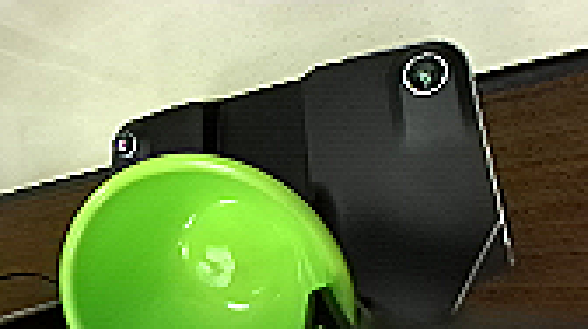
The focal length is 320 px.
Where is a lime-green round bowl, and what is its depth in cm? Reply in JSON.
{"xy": [201, 250], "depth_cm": 16.9}
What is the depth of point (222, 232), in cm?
16.7
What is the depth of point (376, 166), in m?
0.422
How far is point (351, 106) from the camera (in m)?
0.447
